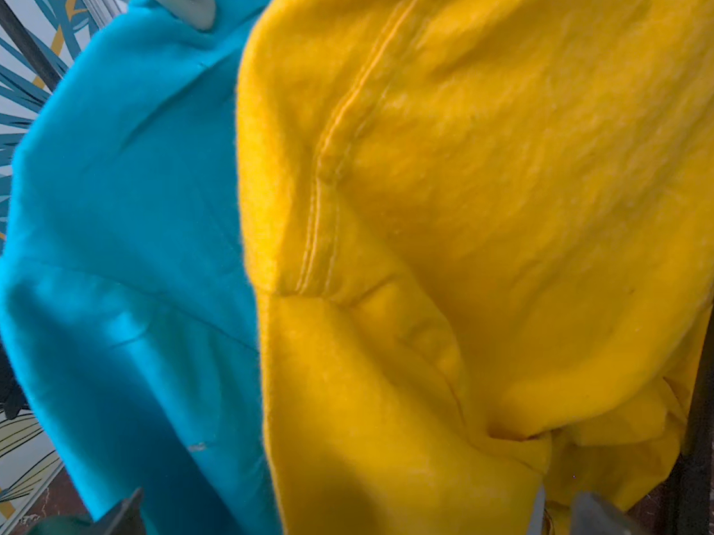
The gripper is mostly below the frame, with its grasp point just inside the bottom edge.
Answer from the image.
Operator: left or right to line up w/ the yellow t-shirt near (497,78)?
Robot: Right
Operator: How deep is the yellow t-shirt near (497,78) relative to the fingertips, in the gripper's pointing direction?
Robot: About 0.075 m
Operator: How far do you have to raise or lower the gripper, in its own frame, to point straight at the yellow t-shirt near (497,78)?
Robot: Up by 0.079 m
